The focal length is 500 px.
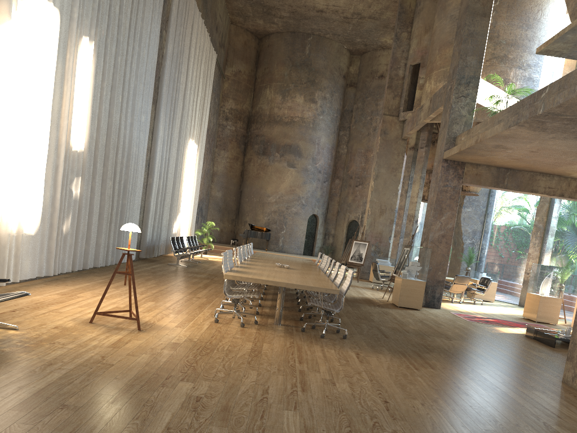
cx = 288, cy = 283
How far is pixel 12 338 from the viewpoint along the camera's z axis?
4997 millimetres

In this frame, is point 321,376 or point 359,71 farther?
point 359,71

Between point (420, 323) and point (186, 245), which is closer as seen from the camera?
point (420, 323)

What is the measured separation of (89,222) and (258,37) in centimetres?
2041

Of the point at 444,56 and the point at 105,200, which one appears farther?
the point at 444,56

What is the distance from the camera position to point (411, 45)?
19.0m

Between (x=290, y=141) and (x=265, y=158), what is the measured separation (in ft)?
5.21

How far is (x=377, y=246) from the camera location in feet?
65.2

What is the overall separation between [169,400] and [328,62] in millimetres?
25210

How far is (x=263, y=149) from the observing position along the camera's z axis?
2619 centimetres

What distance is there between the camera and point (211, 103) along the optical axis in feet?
75.7

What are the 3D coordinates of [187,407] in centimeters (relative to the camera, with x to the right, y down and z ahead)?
(-78, 96, 383)

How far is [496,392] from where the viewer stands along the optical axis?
18.2 ft

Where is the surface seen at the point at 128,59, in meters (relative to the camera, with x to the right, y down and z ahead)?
(-3.62, -5.06, 11.19)

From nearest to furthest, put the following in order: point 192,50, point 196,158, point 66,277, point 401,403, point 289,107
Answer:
point 401,403, point 66,277, point 192,50, point 196,158, point 289,107

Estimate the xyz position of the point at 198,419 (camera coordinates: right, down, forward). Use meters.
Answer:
(-0.66, 1.00, 3.62)

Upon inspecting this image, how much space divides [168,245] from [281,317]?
10.9m

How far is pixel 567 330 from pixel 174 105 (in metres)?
12.8

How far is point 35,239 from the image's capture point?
820 cm

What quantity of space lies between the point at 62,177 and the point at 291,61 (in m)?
19.5

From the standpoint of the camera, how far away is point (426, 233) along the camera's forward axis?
13.2 meters

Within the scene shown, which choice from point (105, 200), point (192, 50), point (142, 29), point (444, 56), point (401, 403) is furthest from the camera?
point (192, 50)

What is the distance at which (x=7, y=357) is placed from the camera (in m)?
4.40
